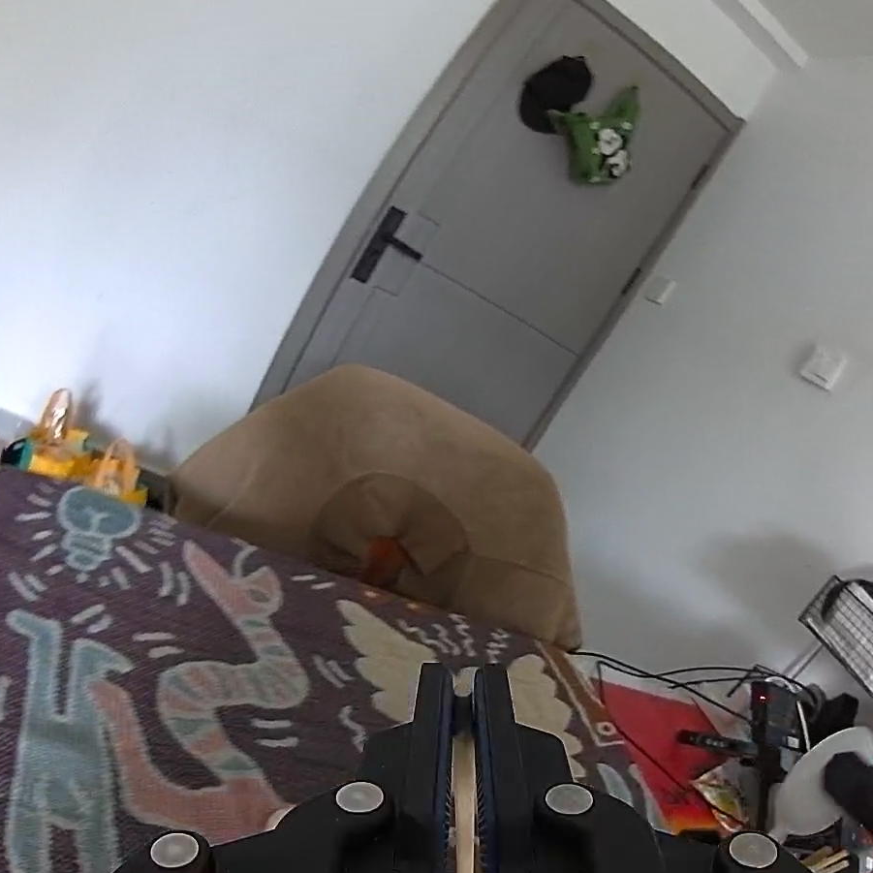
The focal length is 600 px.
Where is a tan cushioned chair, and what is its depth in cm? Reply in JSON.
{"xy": [417, 474], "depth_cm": 79.4}
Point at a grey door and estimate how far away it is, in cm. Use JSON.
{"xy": [504, 241], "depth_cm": 159.6}
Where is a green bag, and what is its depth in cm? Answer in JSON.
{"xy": [601, 140], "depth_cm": 138.2}
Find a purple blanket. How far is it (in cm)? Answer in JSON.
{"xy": [0, 677], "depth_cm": 28.6}
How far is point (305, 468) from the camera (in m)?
0.729
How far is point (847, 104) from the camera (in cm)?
111.6
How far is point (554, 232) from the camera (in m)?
1.610
